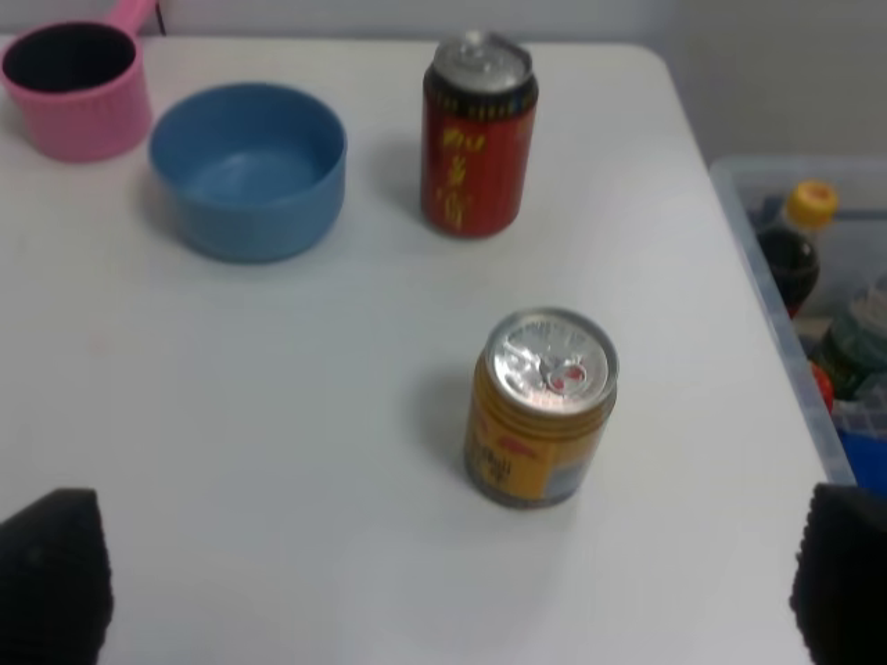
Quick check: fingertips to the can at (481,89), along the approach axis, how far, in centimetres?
36.8 centimeters.
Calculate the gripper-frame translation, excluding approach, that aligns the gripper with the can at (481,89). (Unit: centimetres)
Right: 1.9 centimeters, up: 2.5 centimeters.
